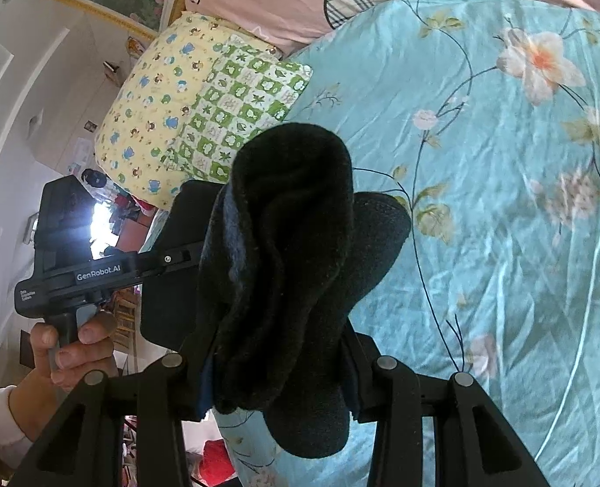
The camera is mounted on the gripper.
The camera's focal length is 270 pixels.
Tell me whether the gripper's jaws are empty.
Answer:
No, the jaws are holding a dark fabric item.
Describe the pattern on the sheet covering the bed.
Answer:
The sheet has a floral pattern with pale blossoms, leaves and thin dark stems.
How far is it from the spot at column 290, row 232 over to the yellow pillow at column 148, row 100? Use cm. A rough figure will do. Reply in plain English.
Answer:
About 66 cm apart.
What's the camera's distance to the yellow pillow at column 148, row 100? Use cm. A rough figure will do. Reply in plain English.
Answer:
Close to 52 cm.
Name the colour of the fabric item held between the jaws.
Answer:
The held fabric item is black.
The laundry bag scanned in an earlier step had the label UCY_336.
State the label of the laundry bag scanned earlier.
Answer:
UCY_336
